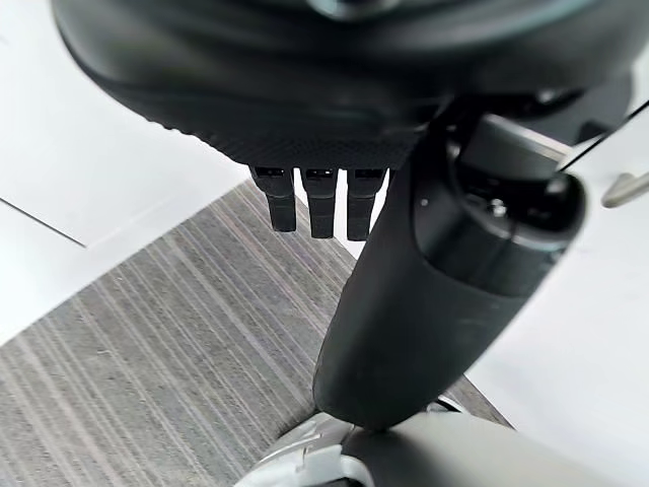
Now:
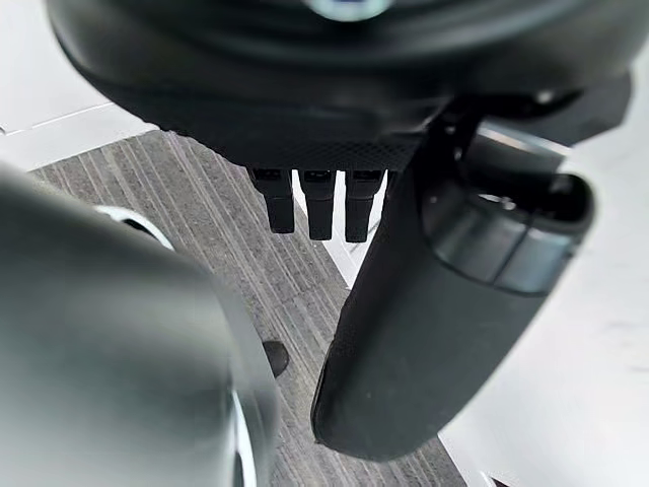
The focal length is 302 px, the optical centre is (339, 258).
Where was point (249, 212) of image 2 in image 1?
[302, 264]
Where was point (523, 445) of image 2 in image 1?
[624, 449]
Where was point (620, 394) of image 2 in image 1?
out of view
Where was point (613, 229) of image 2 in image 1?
out of view
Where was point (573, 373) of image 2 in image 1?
out of view
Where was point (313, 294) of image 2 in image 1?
hidden
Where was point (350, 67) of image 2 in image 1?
on the gripper
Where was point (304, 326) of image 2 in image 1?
hidden
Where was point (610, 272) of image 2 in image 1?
out of view
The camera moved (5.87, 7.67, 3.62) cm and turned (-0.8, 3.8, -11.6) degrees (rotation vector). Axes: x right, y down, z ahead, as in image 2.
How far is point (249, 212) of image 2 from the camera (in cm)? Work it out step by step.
Same point in image 1: (302, 264)
Lens distortion: small
Without the rotation = (302, 264) rotated by (0.8, -3.8, 11.6) degrees = (282, 250)
Parallax in y = 250 - 212 = 38 px
Pixels from centre = 250 - 258 = -8 px
Depth = (focal length * move down - pixels from centre * move ahead) / parallax = (302 * 7.67 - (-8) * 3.62) / 38 = (2316.34 - (-28.96)) / 38 = 2345.3 / 38 = 61.7 cm
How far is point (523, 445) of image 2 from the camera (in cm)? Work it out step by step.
Same point in image 1: (624, 449)
Lens distortion: too large to triangulate
Depth by eye: about 35.8 cm
